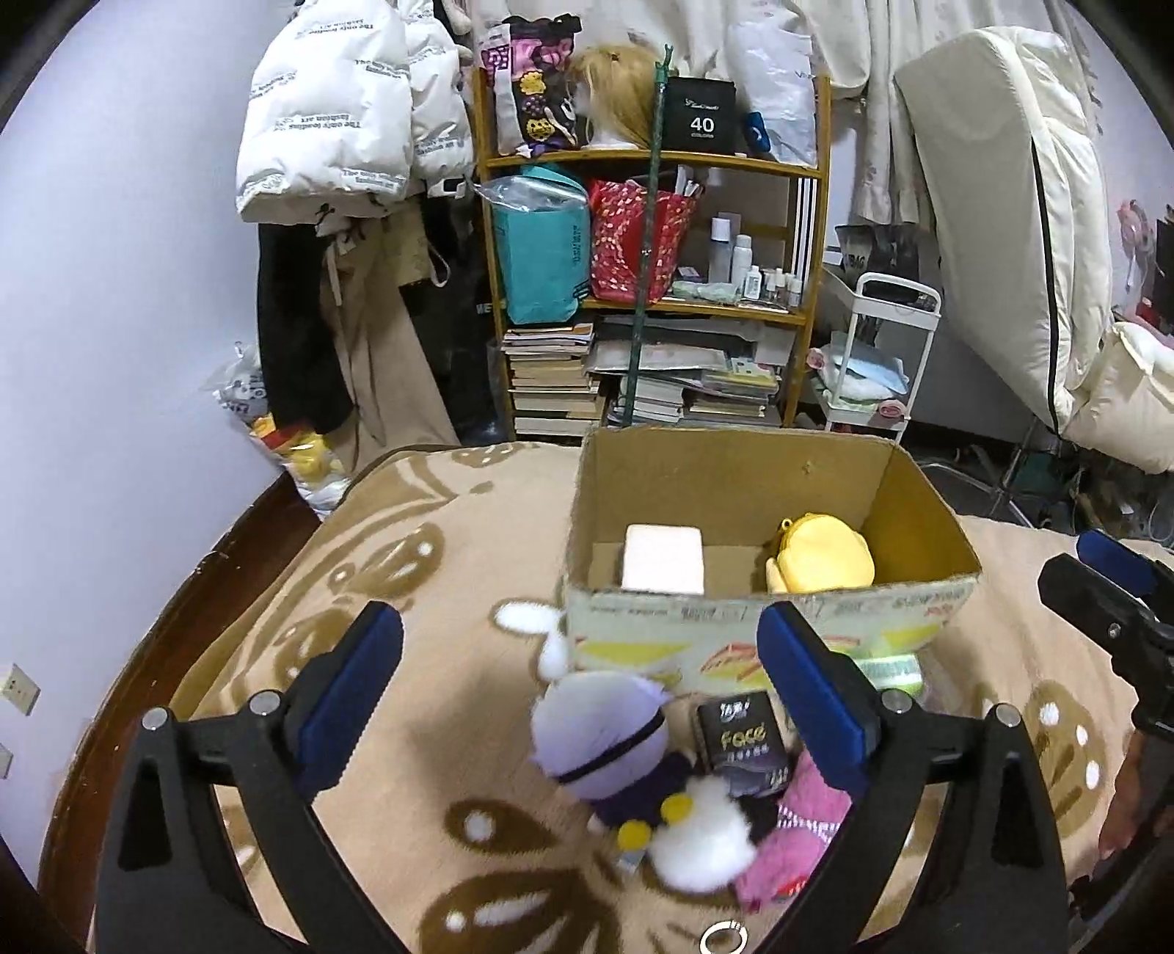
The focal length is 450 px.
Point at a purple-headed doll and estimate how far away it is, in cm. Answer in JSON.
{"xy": [602, 734], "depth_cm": 19.5}
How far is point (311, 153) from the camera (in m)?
0.416
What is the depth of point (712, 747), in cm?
21.2
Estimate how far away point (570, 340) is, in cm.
93.4
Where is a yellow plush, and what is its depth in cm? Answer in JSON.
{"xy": [822, 564], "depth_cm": 27.9}
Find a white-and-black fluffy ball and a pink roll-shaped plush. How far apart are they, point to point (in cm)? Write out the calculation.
White-and-black fluffy ball: at (701, 830), depth ≈ 15.4 cm
Pink roll-shaped plush: at (662, 558), depth ≈ 27.8 cm
Offset in the image plane ≈ 10.9 cm
Depth offset = 27.8 − 15.4 = 12.4 cm
Straight-line distance = √(offset in the image plane² + depth offset²) = √(10.9² + 12.4²) = 16.5 cm
